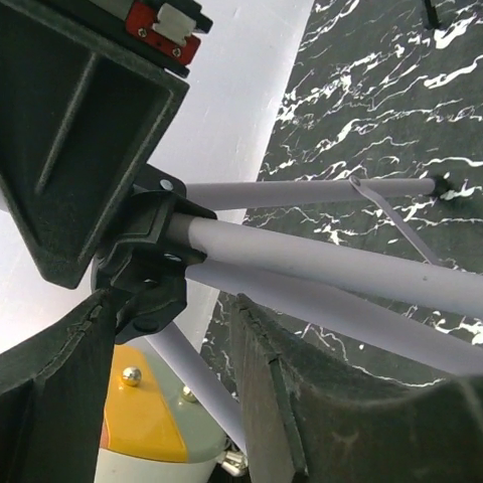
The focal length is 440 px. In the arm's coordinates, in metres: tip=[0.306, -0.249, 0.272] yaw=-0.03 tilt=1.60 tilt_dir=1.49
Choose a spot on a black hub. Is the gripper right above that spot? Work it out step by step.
Black hub: at (149, 252)
Spot straight below the gripper: (172, 297)
Error right in the picture ≈ 0.015 m, after correcting for the viewing angle (in raw pixels, the point is left of the landing spot)
Error up in the picture ≈ 0.001 m
Picture right, in the arm's axes = (cos(yaw), sin(yaw)) = (cos(-0.03), sin(-0.03)) = (1.000, -0.030)
Picture up, in the arm's axes = (-sin(yaw), cos(yaw)) = (0.030, 1.000)
Move = error right * picture right + error up * picture up = 0.015 * (1.000, -0.030) + 0.001 * (0.030, 1.000) = (0.015, 0.001) m
Target = tip + move = (0.306, -0.249) + (0.015, 0.001) = (0.321, -0.248) m
Distance to move = sqrt(0.015^2 + 0.001^2) = 0.015 m
Lined up (within 0.02 m)? 0.015 < 0.02, so yes
